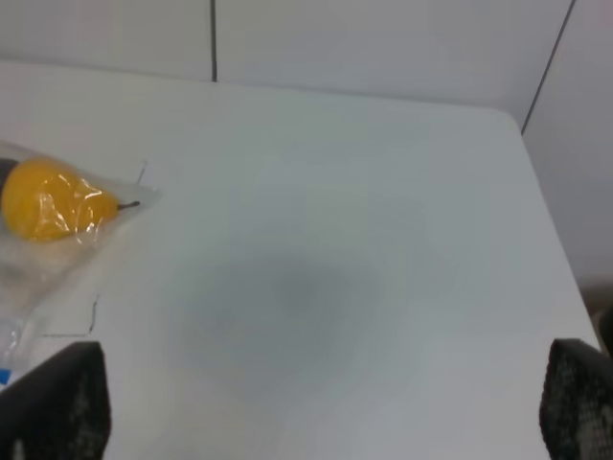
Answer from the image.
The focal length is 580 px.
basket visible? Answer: no
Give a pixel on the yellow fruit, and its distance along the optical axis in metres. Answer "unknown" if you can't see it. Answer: (48,200), 0.495 m
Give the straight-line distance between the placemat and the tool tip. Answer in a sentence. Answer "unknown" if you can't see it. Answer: unknown
